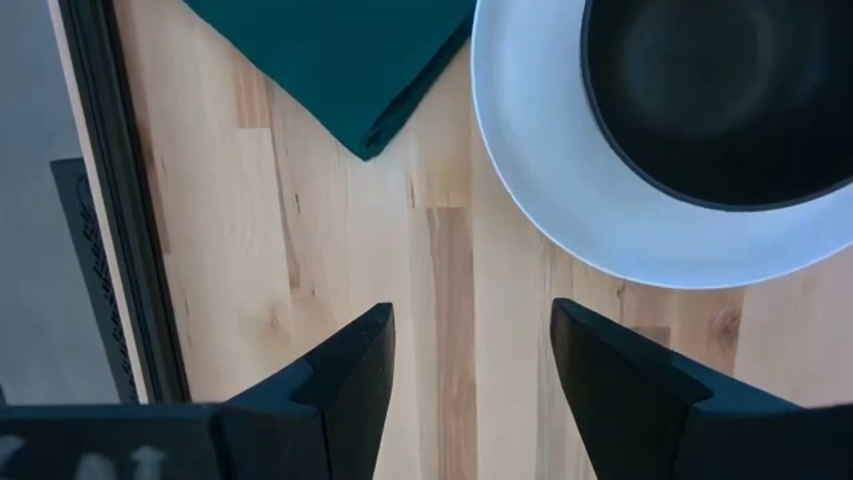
**Compute the distance between the fingertips and the green napkin located at x=356, y=54. [millimetres] Just the number.**
197

